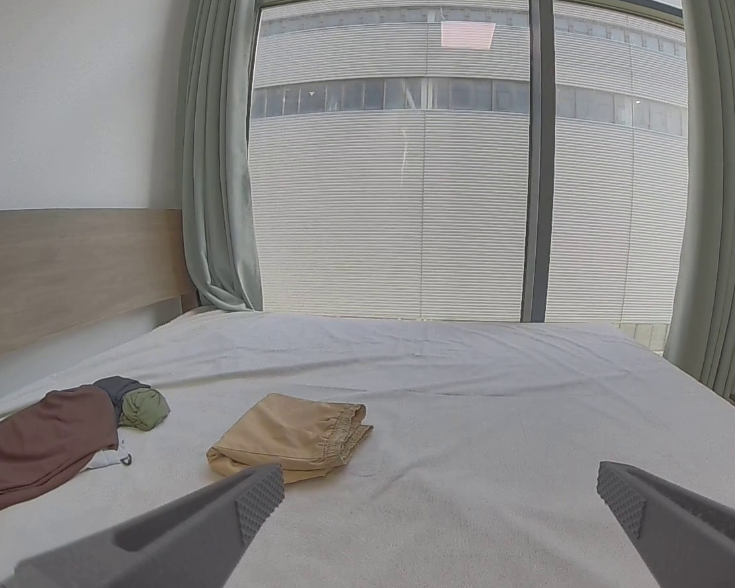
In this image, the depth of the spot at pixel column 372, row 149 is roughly 1.5 meters.
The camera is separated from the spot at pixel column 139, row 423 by 0.7 meters.
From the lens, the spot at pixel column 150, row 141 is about 1.4 meters away.
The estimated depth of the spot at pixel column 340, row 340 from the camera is 1.2 meters.
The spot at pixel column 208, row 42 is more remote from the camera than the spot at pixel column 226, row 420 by 0.7 meters.
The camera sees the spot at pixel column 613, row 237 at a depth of 1.3 meters.
